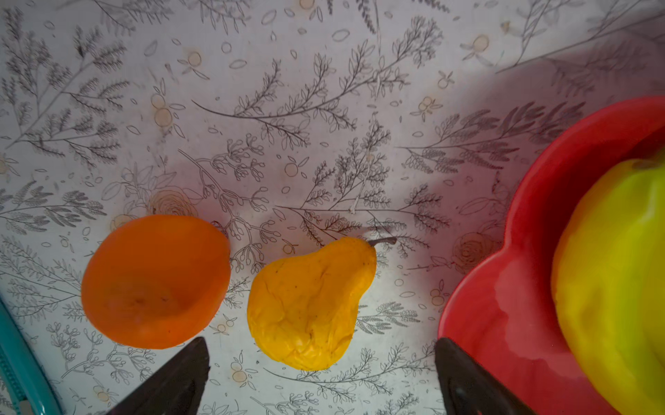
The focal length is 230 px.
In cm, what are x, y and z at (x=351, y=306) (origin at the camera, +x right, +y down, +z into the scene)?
(1.4, 5.2, 13.4)

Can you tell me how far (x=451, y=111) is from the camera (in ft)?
0.490

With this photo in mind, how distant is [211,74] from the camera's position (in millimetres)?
155

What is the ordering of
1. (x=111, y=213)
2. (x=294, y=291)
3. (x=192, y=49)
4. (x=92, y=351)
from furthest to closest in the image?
(x=92, y=351)
(x=111, y=213)
(x=192, y=49)
(x=294, y=291)

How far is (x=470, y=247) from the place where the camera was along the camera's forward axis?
0.544 feet

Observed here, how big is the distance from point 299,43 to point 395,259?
0.496 ft

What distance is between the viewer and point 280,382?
201mm

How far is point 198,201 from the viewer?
17.3 centimetres

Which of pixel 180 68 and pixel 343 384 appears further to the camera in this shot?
pixel 343 384

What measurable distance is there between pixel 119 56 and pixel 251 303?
0.178m

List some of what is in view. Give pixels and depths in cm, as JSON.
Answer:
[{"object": "orange", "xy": [154, 280], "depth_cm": 12.1}, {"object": "pear", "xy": [309, 306], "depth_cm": 12.4}]

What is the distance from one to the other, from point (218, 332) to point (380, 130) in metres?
0.197

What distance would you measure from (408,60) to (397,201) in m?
0.084

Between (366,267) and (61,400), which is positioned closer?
(366,267)

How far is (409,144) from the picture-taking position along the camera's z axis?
0.509 ft

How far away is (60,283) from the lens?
19.6 centimetres

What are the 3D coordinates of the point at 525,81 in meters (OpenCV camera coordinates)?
(0.122, -0.075, 0.143)

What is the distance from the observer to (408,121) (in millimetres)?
152
